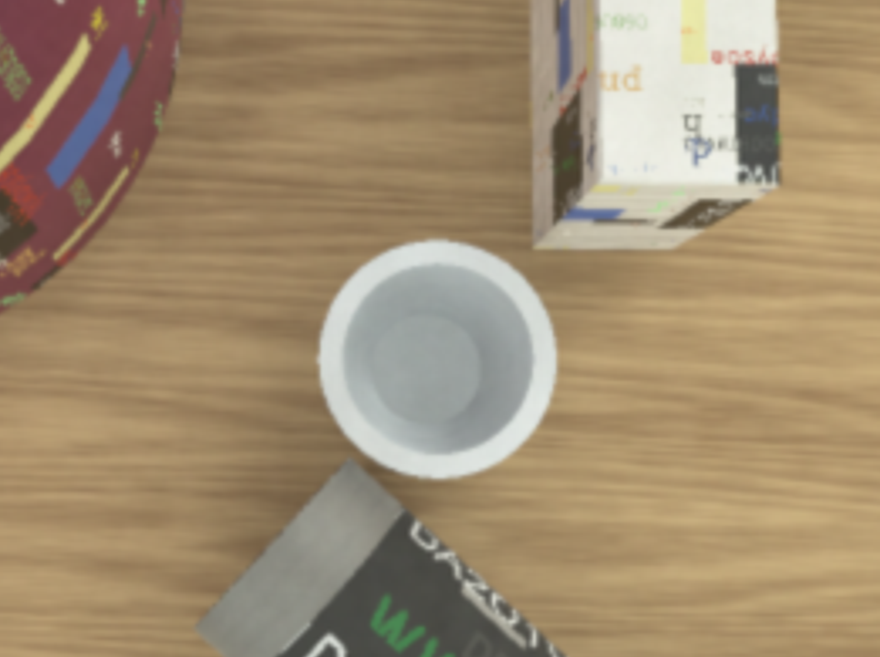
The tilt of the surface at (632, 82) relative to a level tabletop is 0°.
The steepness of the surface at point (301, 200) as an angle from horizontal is 0°.
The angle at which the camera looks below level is 82°.
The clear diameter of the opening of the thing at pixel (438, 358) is 3.8 cm.
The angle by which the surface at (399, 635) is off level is 14°.
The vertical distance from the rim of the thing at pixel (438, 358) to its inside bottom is 3.1 cm.
